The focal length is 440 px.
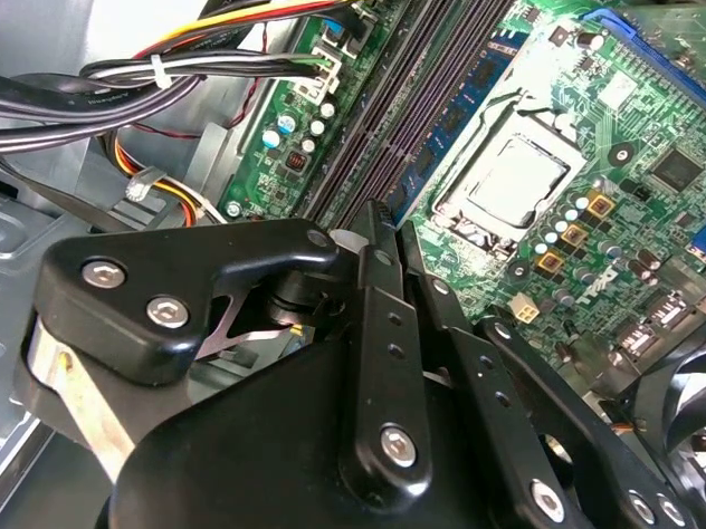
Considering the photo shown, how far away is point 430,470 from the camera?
0.213ft

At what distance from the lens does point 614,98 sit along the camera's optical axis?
0.196 meters

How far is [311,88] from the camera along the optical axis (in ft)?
0.555

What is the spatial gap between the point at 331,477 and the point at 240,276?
0.046 meters

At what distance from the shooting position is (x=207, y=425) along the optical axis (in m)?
0.062

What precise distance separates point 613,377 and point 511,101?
0.155 meters

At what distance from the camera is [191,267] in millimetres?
85

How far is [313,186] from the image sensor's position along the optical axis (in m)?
0.206

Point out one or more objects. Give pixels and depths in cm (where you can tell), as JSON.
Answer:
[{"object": "socket", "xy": [514, 181], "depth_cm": 21.0}, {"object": "white latch", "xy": [343, 238]}, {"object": "slot rails", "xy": [425, 103], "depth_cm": 19.4}]

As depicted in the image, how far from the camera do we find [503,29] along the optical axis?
18.2 cm

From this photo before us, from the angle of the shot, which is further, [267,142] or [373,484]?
[267,142]

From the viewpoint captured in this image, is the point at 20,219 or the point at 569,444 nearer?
the point at 569,444

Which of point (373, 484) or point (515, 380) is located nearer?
point (373, 484)

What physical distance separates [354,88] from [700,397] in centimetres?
20.9

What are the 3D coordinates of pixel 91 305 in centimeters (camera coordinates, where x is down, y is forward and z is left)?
(0.6, 6.7, 4.0)

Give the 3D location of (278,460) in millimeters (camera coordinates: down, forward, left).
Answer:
(28, 63, 11)

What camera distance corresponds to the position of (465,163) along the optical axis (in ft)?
0.679
